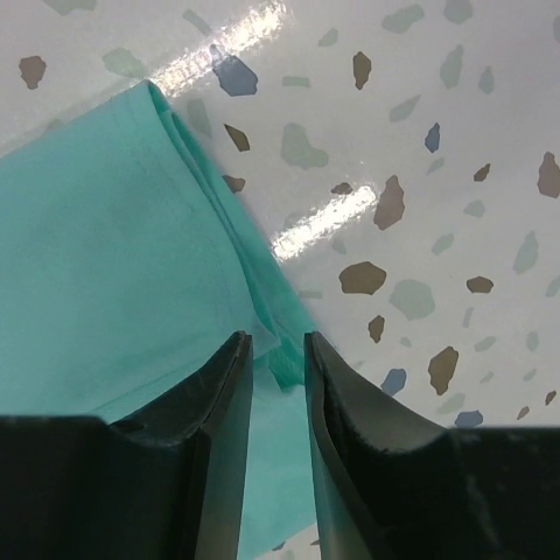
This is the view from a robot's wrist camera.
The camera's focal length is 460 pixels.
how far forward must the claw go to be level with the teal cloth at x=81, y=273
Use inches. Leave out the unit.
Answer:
1.5
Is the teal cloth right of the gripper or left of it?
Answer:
left
